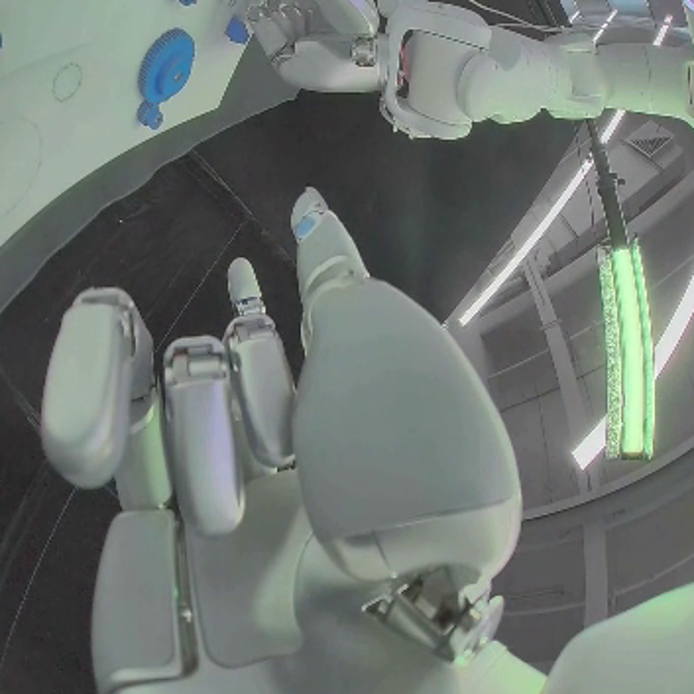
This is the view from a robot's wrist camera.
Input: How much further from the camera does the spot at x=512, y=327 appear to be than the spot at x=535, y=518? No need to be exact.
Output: 1680 mm.
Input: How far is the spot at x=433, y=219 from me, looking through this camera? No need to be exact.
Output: 1120 mm.
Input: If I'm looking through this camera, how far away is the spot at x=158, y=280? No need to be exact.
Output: 693 mm.
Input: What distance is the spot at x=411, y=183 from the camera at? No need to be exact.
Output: 1019 mm.
